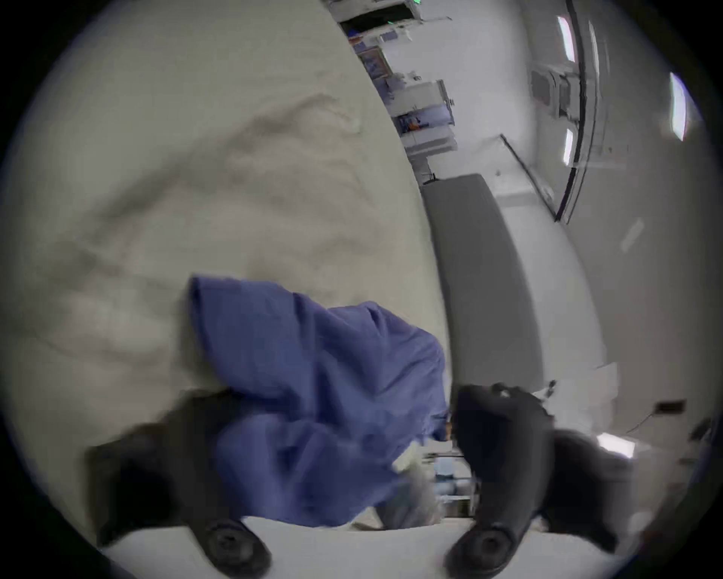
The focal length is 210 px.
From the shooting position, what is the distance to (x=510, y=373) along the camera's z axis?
808 mm

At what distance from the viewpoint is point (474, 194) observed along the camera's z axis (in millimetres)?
1225

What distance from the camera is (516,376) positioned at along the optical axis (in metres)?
0.79

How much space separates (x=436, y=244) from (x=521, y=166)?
8108 mm

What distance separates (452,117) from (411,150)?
203.3cm

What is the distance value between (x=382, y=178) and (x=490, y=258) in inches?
33.28

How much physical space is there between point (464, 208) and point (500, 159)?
27.017ft

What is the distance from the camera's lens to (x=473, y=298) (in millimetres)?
1014

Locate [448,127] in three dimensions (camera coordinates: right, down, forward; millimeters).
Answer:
(2941, -5522, 5479)

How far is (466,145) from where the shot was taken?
6017 mm

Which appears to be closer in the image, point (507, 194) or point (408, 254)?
point (408, 254)

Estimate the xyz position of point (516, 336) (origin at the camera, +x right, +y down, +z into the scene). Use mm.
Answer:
(756, 224, 856)

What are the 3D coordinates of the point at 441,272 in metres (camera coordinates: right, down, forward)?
(0.447, -0.102, 1.143)

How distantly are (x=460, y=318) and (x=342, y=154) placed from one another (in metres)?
0.96

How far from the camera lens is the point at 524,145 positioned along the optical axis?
5239mm

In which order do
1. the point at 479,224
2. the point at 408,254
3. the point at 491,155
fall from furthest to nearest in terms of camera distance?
the point at 491,155
the point at 479,224
the point at 408,254

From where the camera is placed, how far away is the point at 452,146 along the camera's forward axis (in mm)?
5285

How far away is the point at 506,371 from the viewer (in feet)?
2.69

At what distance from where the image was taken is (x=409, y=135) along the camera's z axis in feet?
18.96

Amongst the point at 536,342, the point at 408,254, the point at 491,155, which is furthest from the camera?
the point at 491,155

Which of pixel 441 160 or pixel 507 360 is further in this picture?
pixel 441 160

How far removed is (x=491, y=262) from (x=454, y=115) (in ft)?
23.81

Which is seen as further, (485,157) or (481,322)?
(485,157)
